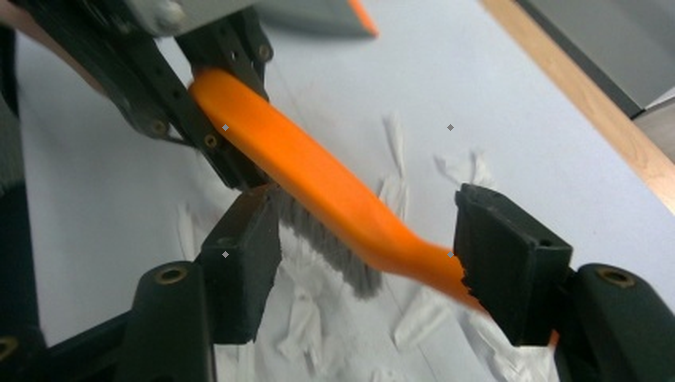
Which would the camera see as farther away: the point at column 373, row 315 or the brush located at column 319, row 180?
The point at column 373, row 315.
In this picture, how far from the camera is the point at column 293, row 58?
33.3 cm.
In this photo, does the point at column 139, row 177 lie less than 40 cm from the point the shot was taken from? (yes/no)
Yes.
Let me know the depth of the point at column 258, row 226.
8.0 cm.
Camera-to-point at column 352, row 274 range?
24.1 cm.
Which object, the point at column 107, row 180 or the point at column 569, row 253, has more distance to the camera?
The point at column 107, row 180.
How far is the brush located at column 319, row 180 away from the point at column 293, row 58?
24.7 cm.
